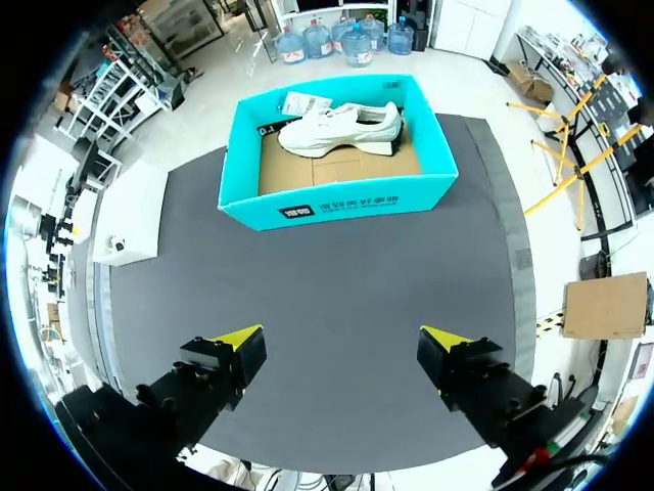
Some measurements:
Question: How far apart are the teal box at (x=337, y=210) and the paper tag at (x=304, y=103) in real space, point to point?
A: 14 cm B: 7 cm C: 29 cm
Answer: C

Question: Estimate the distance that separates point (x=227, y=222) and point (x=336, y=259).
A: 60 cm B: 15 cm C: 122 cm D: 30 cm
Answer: D

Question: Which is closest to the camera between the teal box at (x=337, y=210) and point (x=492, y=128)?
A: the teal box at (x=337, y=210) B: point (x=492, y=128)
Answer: A

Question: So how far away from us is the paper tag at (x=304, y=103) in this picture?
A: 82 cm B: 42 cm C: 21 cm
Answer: B

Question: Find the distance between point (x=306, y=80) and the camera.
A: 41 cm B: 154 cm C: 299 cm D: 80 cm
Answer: B

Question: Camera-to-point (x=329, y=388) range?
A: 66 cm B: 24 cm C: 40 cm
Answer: C

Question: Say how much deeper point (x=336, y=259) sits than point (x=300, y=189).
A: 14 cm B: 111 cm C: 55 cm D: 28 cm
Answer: A

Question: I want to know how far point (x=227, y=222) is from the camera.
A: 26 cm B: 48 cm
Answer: B

